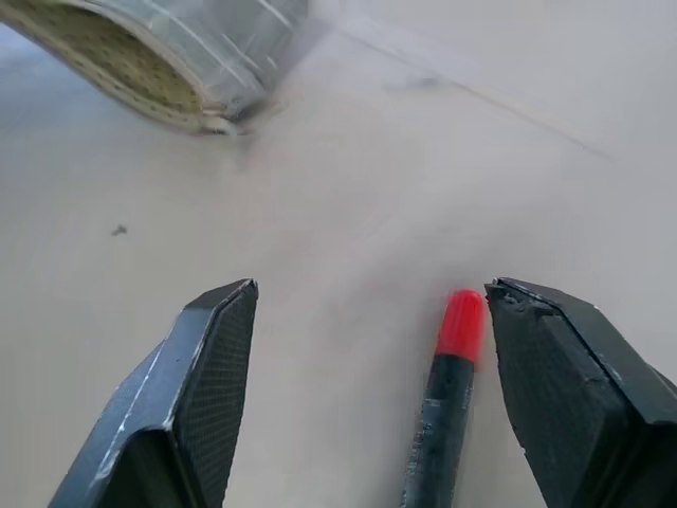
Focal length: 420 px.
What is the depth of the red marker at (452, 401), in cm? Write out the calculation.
Actual size ≈ 1.7 cm
Endpoints: (423, 396), (469, 404)
Size in pixels = √((469 − 423)² + (404 − 396)²) = 47 px
Depth = focal length × actual size / size in pixels = 420 × 1.7 / 47 = 15.2 cm
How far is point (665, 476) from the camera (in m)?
0.055
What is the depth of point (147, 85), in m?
0.258
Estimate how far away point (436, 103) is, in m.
0.261
